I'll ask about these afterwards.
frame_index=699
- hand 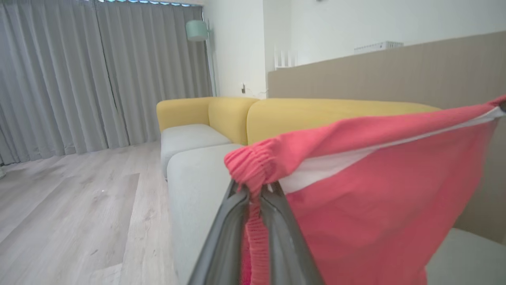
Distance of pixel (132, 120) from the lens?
around 3.01 m
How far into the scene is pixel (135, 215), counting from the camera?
around 1.26 m
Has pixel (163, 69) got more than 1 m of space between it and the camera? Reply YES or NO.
YES
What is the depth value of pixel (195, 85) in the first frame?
around 3.31 m
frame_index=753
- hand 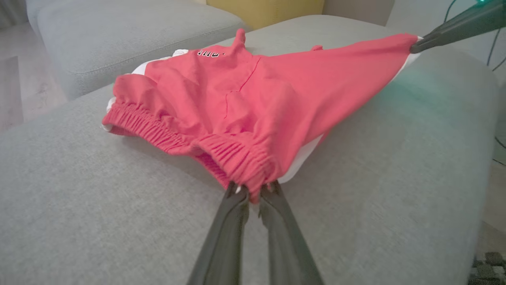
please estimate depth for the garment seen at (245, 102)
around 0.19 m
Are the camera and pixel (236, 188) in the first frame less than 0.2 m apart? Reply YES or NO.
YES
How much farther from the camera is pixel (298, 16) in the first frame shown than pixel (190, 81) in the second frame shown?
1.35 m
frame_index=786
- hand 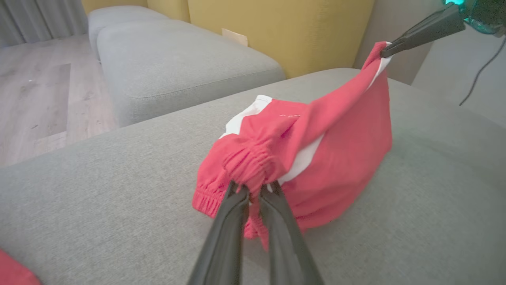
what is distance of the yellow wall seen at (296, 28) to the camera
around 0.66 m
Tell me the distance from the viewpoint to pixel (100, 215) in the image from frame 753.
around 0.14 m
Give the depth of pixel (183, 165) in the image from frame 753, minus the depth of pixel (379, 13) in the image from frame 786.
-0.52 m
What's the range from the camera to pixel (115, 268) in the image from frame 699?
around 0.86 m
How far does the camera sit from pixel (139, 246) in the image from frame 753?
around 0.13 m
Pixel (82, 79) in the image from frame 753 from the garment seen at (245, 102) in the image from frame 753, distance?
around 0.46 m
